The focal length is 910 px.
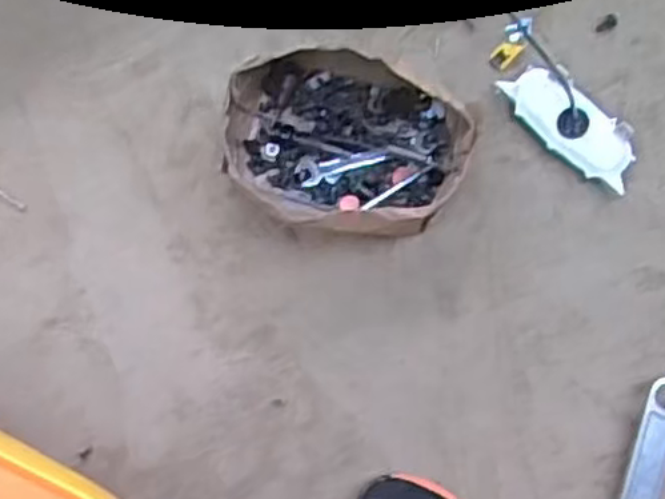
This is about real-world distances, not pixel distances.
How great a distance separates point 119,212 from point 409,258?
0.28 metres

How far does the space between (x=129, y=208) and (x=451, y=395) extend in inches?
13.81

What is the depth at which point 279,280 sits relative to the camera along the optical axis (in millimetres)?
856

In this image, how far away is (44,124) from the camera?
0.87m

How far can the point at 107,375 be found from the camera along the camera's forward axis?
2.855 ft

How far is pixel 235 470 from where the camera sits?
2.852 ft

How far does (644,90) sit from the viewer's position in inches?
32.83

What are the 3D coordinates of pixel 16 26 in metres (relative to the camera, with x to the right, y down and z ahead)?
(-0.299, -0.211, 0.855)

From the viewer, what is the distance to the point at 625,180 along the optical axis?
0.83 meters

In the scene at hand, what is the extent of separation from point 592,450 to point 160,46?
54.5 cm

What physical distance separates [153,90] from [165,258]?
0.16 metres

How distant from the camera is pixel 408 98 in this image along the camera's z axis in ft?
2.76

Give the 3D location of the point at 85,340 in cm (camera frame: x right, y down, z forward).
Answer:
(-23.7, 8.8, 87.2)

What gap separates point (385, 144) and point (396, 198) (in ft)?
0.17

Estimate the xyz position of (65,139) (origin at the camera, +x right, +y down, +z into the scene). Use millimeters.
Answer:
(-255, -105, 867)

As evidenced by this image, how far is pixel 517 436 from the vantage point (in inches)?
33.69

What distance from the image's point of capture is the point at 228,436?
868mm

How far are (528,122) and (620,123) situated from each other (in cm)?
7.9
